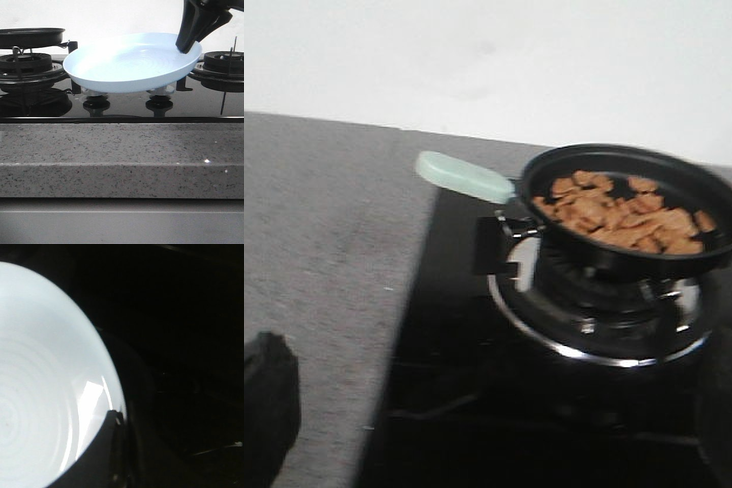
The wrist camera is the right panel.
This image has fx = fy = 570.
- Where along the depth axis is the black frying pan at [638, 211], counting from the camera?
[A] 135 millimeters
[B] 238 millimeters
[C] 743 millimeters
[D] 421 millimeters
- D
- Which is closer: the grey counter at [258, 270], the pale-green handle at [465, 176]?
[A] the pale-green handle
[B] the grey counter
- A
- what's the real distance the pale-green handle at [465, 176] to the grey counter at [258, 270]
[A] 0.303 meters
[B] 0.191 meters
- B
